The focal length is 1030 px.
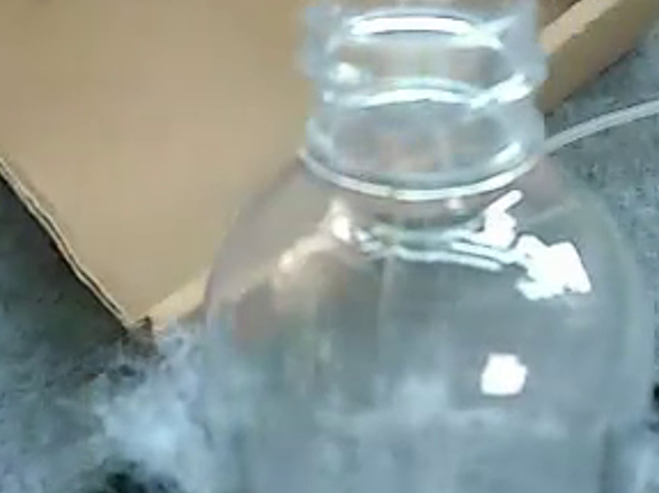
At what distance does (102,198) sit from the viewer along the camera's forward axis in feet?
0.793

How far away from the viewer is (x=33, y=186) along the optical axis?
24.2 cm

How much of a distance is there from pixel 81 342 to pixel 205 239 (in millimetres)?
36

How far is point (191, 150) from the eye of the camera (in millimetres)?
248

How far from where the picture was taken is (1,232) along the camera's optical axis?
23.9 cm

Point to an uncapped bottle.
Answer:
(419, 264)

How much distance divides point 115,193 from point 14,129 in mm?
31

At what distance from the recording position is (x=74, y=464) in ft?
0.710

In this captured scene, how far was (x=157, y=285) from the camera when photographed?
23.3 cm

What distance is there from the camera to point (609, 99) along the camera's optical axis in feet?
0.847

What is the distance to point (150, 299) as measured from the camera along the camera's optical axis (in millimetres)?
231

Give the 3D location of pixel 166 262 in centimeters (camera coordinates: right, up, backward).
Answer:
(-3.7, -0.4, -23.5)

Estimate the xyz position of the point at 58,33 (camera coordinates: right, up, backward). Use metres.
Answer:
(-0.068, 0.054, -0.261)

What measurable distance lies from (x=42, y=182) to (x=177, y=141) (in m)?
0.033
